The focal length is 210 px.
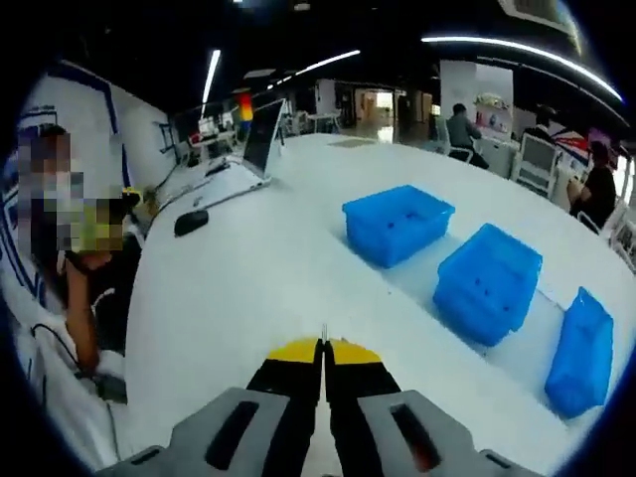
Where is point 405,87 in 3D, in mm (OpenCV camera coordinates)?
(2045, -3746, 3860)

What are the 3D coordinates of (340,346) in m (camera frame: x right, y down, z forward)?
(0.009, 0.052, 0.094)

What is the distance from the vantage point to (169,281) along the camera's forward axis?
0.31 m

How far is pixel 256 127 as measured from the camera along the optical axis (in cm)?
69.9

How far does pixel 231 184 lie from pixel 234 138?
5.25 metres

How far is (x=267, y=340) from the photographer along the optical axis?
21.6 centimetres

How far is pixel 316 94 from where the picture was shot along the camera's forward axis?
14.612ft

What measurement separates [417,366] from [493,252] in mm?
223

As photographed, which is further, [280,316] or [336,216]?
[336,216]

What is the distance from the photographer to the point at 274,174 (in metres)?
0.71

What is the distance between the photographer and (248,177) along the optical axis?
2.168 feet

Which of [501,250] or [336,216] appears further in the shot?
[336,216]

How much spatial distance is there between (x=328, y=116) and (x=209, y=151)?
3329 millimetres

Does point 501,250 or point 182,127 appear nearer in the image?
point 501,250

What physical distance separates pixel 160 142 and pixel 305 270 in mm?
5396

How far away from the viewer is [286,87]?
4.34 m

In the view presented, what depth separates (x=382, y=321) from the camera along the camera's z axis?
0.22 meters
